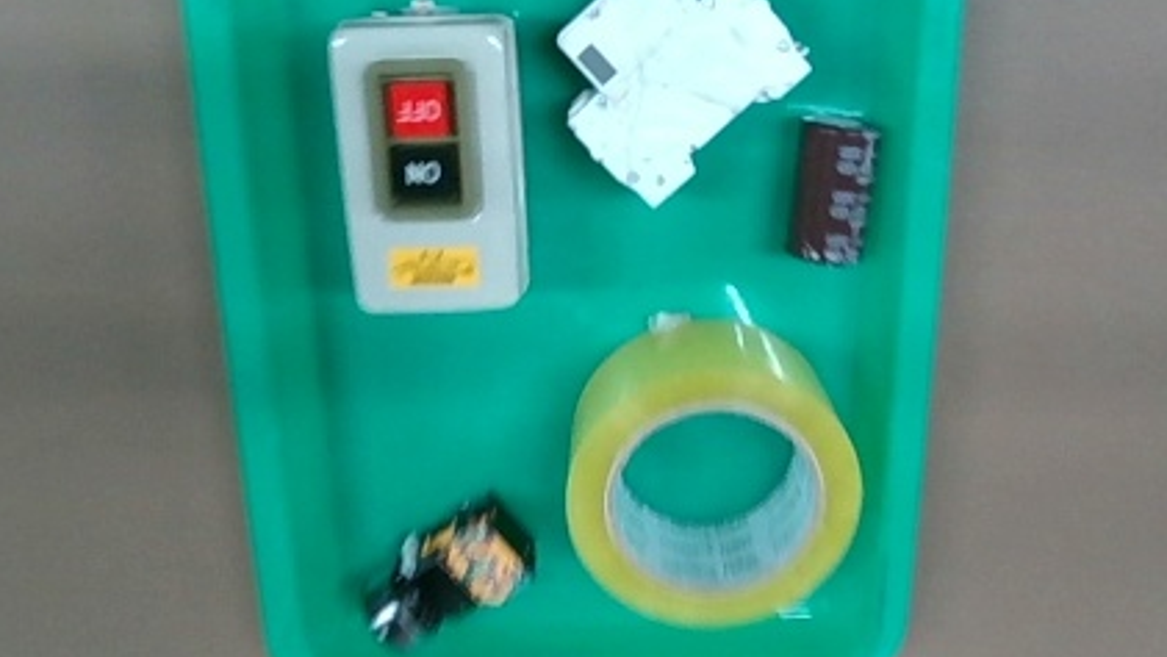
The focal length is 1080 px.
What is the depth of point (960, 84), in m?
0.40
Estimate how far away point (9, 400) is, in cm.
42.4
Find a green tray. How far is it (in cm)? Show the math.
Location: (375, 419)
Edge pixels: (220, 289), (938, 289)
Apparent span = 938 − 220 = 718 px
Physical span ≈ 26.2 cm
Distance from the camera = focal length × physical span / apparent span = 1080 × 26.2 / 718 = 39.4 cm
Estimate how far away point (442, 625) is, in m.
0.44
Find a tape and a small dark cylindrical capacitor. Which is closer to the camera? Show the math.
Tape: at (727, 572), depth ≈ 42.5 cm
Small dark cylindrical capacitor: at (838, 148), depth ≈ 38.3 cm
Compare the depths: 38.3 < 42.5
Closer to the camera: small dark cylindrical capacitor
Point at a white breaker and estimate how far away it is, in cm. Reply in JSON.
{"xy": [677, 65], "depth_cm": 36.2}
